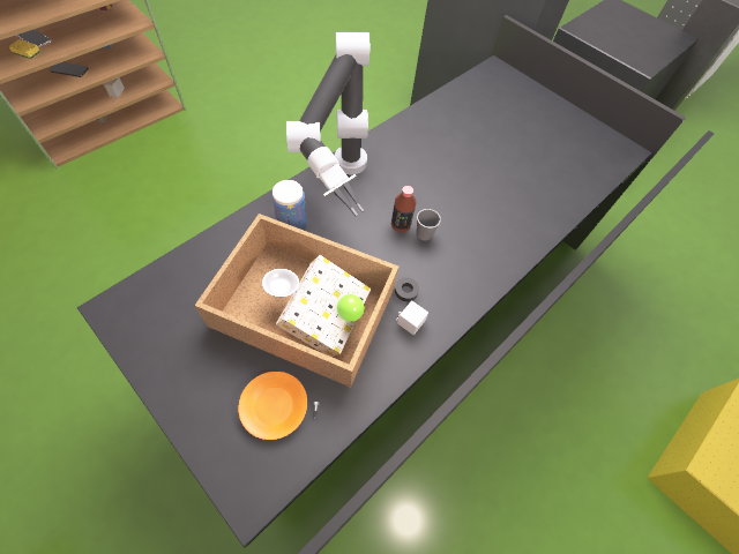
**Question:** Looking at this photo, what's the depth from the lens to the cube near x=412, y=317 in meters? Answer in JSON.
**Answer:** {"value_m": 1.124}

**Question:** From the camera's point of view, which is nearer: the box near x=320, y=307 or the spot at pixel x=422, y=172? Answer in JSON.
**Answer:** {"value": "box near x=320, y=307"}

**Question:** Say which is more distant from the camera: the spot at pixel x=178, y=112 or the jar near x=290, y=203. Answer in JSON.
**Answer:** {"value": "spot at pixel x=178, y=112"}

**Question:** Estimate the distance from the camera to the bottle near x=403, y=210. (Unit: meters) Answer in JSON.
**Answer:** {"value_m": 1.240}

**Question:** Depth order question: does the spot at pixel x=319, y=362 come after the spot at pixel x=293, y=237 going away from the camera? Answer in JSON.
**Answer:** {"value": false}

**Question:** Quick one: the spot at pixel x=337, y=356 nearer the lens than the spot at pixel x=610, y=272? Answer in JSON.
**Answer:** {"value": true}

